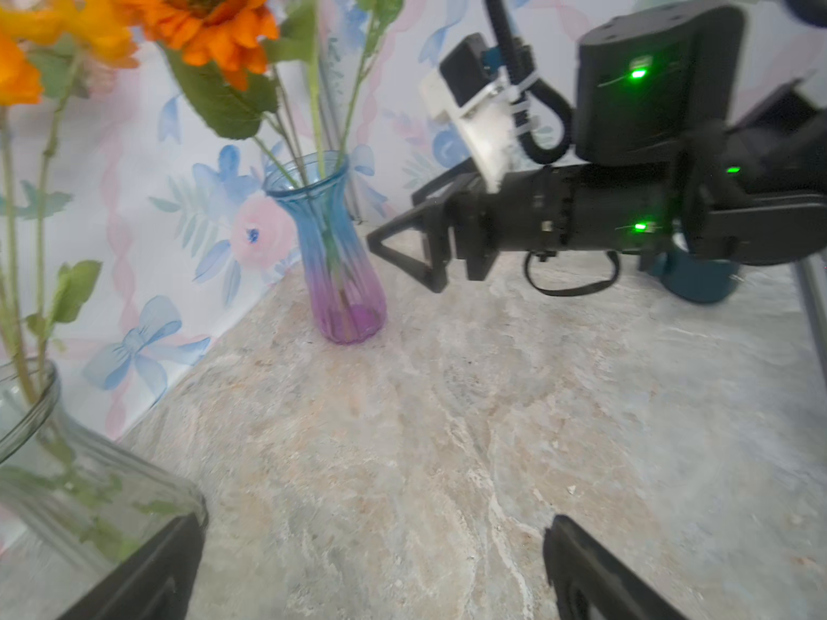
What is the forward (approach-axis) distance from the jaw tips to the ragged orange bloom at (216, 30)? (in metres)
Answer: 0.163 metres
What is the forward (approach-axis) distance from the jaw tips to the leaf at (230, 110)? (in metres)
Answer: 0.237 metres
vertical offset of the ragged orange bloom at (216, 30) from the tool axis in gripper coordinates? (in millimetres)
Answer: 132 millimetres up
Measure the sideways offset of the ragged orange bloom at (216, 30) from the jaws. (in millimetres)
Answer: 78 millimetres to the left
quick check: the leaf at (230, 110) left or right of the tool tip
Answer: left
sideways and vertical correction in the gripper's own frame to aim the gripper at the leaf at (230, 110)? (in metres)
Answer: 0.102 metres to the left, 0.102 metres up
